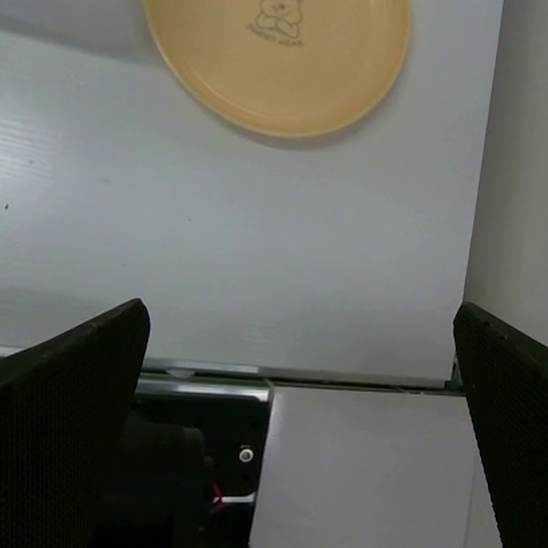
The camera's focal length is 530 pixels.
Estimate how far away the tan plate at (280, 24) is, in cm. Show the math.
Physical span ≈ 19.7 cm
Edges: (153, 31), (409, 31)
Span in the image = 409 - 153 = 256 px
Depth = focal length * physical span / span in the image = 530 * 19.7 / 256 = 40.8 cm
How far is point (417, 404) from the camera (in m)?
0.439
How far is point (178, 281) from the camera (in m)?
0.379
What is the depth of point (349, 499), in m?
0.424
